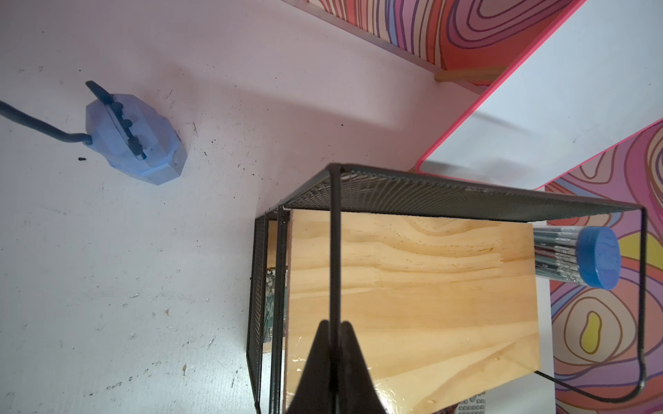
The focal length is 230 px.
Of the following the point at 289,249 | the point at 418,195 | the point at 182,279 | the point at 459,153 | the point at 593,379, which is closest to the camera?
the point at 418,195

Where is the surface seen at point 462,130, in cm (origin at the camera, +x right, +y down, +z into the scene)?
(16.8, -8.8, 29.9)

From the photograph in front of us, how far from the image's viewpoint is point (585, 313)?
569mm

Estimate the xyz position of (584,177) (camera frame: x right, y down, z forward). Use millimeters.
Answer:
(648, -62, 593)

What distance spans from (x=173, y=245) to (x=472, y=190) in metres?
0.29

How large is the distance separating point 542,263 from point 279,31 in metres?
0.47

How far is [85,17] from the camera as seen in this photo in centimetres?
24.5

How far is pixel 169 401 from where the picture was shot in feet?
0.81

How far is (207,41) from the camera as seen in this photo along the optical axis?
293 mm

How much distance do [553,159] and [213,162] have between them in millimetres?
544

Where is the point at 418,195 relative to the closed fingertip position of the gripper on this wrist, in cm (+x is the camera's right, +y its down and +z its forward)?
(4.5, -5.4, 2.7)

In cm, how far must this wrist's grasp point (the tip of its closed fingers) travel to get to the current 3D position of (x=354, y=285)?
7.3

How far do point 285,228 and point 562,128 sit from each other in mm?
417

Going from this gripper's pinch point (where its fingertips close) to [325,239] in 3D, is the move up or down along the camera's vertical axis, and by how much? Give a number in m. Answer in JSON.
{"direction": "up", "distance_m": 0.027}

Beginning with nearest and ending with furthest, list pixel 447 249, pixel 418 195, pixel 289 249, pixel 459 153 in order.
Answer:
pixel 418 195 < pixel 289 249 < pixel 447 249 < pixel 459 153

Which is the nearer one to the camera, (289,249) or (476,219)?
(289,249)

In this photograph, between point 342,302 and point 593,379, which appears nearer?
point 342,302

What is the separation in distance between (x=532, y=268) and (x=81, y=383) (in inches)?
17.99

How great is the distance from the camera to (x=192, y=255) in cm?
26.7

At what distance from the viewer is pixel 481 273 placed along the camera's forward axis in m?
0.21

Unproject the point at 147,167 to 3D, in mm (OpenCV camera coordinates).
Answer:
(-161, -29, 201)

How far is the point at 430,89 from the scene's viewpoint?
448 mm

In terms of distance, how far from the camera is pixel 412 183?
10.0cm

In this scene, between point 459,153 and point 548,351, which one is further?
point 548,351

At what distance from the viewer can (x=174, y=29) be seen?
0.28m

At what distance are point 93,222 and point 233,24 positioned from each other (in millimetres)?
276

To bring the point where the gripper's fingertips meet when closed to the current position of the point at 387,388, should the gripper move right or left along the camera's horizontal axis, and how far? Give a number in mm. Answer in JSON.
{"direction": "right", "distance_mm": 41}
